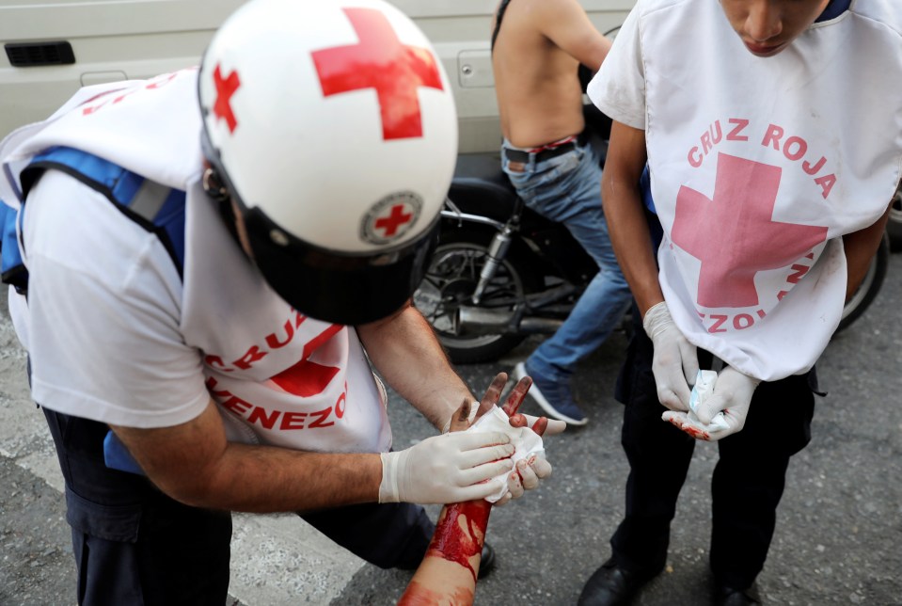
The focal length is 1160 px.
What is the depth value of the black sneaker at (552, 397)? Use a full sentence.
The black sneaker at (552, 397) appears at a camera distance of 384 centimeters.
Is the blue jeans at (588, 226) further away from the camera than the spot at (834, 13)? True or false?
True
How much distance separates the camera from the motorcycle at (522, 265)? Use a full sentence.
In camera coordinates, the motorcycle at (522, 265) has a depth of 402 centimeters.
